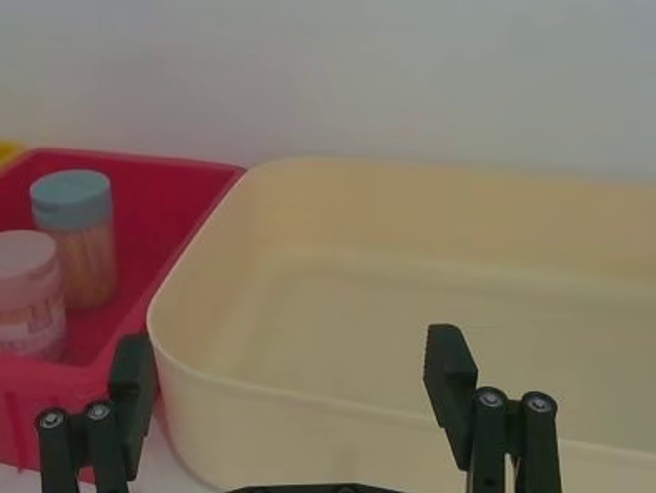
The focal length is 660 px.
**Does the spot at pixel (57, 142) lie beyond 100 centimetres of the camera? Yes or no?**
no

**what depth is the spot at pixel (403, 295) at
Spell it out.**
forty-six centimetres

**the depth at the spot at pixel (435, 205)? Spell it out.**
forty-eight centimetres

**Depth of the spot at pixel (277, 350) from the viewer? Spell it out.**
forty centimetres

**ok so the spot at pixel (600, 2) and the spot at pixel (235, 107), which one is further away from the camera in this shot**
the spot at pixel (235, 107)

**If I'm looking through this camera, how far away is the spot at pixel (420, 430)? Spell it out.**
twenty-five centimetres

